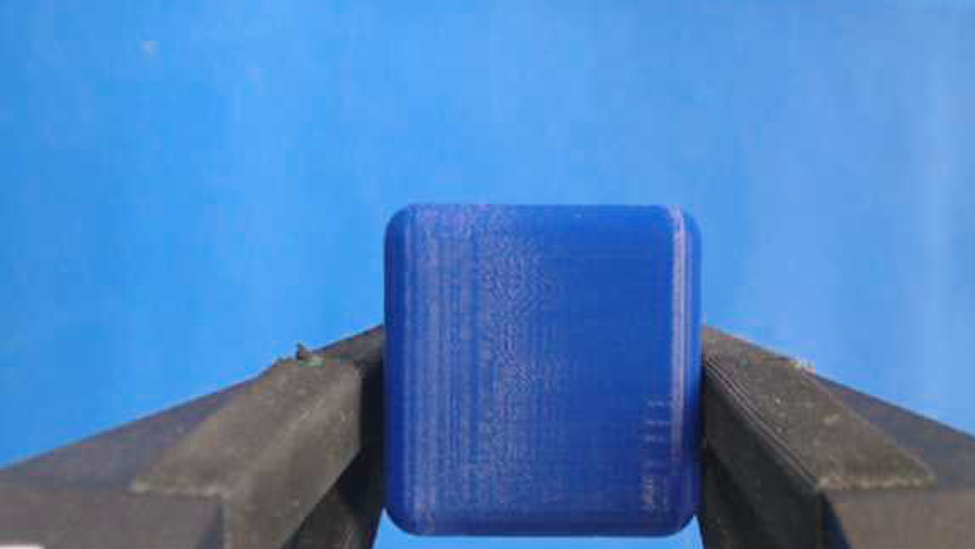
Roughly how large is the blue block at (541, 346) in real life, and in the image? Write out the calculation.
Real span: about 3.9 cm
Edges: (541, 206), (541, 534)
Apparent span = 534 - 206 = 328 px
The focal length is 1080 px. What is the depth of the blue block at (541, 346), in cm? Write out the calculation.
Distance from the camera = focal length * real span / apparent span = 1080 * 3.9 / 328 = 12.8 cm
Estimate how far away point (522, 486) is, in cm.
12.7
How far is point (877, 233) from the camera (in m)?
0.354
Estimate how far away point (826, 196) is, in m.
0.353
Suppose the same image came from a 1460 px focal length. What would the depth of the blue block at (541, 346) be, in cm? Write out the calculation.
Distance from the camera = focal length * real span / apparent span = 1460 * 3.9 / 328 = 17.4 cm
